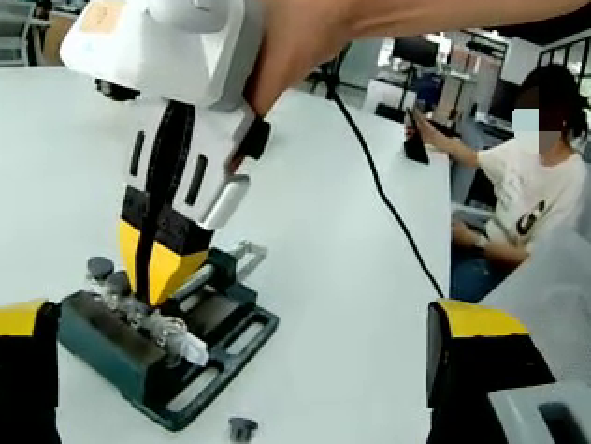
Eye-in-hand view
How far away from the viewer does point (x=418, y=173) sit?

99.6 cm

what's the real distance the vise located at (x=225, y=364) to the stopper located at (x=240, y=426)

6.1 cm

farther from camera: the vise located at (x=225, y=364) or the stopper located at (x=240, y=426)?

the vise

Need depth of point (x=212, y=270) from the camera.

32.7 cm

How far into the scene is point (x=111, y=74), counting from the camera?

12.9 cm

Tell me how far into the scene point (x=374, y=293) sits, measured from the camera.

43.5 cm

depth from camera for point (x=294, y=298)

38.8 cm

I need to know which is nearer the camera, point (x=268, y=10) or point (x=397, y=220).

point (x=268, y=10)

